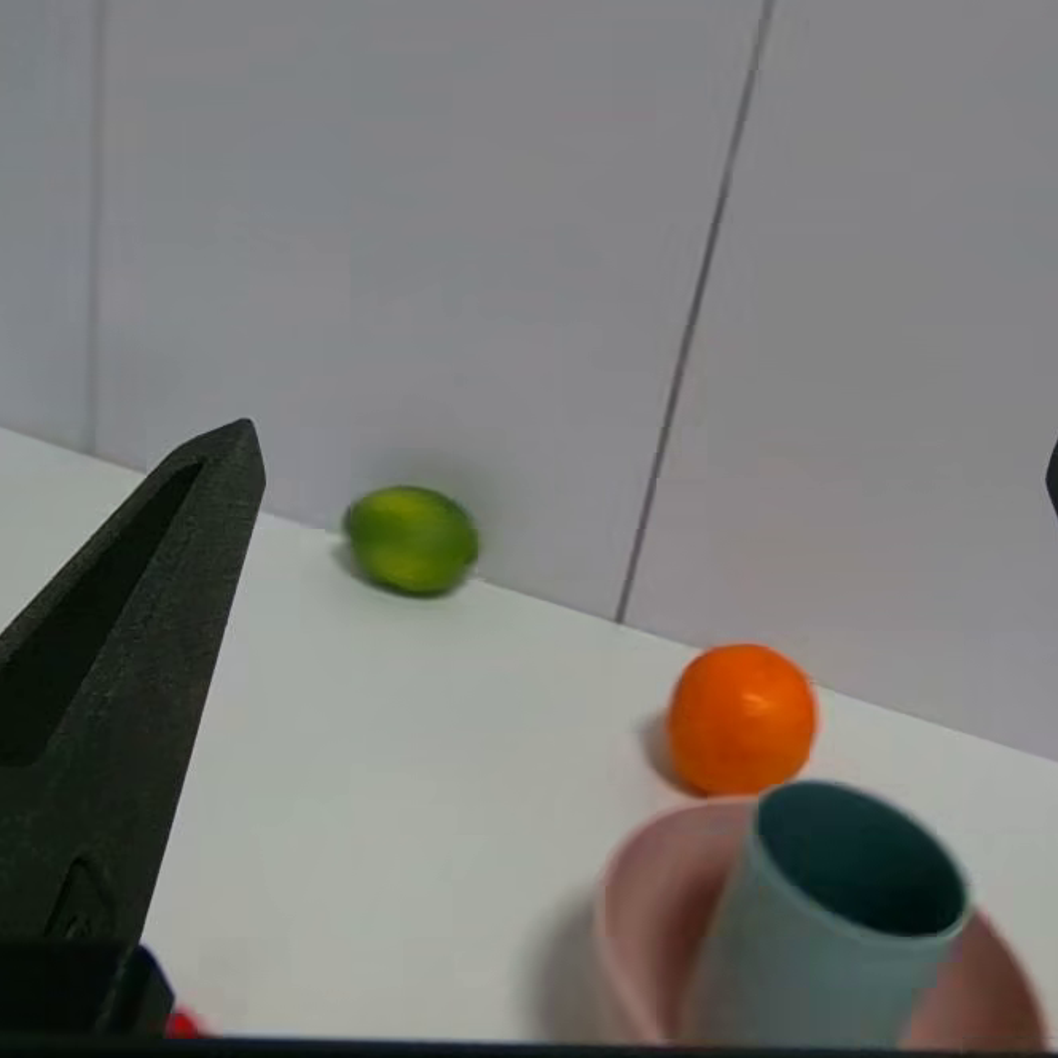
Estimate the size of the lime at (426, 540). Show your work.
Real size ≈ 8.0 cm
Edges: (349, 540), (477, 540)
Apparent size = 477 − 349 = 128 px
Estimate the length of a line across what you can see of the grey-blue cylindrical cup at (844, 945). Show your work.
Real size ≈ 6.7 cm
Edges: (722, 896), (932, 980)
Apparent size = √((932 − 722)² + (980 − 896)²) = 226 px
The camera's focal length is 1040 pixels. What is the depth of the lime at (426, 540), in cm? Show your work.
Depth = focal length × real size ÷ apparent size = 1040 × 8.0 ÷ 128 = 65.0 cm
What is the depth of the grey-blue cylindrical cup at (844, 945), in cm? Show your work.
Depth = focal length × real size ÷ apparent size = 1040 × 6.7 ÷ 226 = 30.8 cm
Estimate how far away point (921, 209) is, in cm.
55.2
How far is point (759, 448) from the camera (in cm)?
62.1
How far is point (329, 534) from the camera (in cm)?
71.4
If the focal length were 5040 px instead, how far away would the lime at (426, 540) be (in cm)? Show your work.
Depth = focal length × real size ÷ apparent size = 5040 × 8.0 ÷ 128 = 315.0 cm
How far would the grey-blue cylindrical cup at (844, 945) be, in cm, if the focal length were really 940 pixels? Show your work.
Depth = focal length × real size ÷ apparent size = 940 × 6.7 ÷ 226 = 27.9 cm
